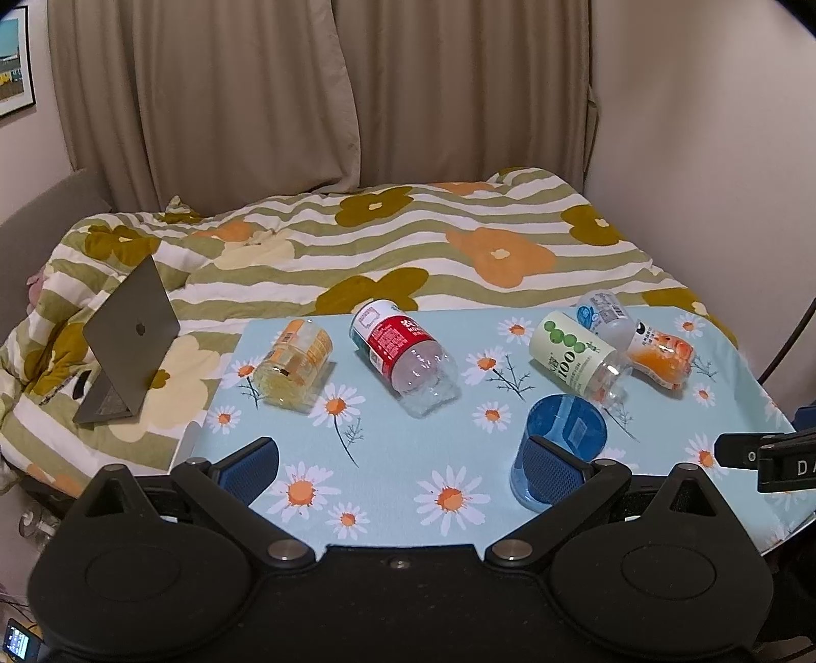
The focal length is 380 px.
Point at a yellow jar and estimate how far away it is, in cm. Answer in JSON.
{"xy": [294, 362], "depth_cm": 36.3}
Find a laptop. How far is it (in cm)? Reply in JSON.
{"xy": [128, 342], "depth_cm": 59.4}
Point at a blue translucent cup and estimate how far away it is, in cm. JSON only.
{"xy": [580, 423], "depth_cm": 27.7}
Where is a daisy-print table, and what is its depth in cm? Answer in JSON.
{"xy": [388, 459], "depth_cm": 34.0}
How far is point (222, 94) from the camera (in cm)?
107.1
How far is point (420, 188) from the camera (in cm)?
119.6
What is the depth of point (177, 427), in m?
0.604
